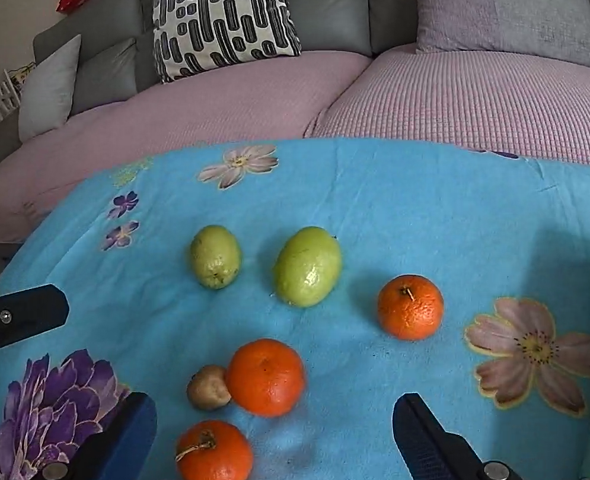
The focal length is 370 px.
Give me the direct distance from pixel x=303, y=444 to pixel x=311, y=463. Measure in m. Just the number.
0.011
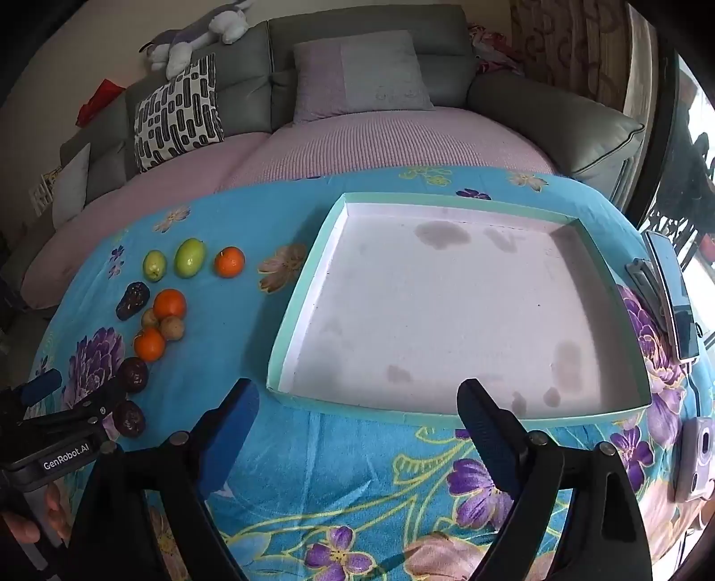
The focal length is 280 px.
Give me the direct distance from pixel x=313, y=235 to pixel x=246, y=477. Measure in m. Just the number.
0.250
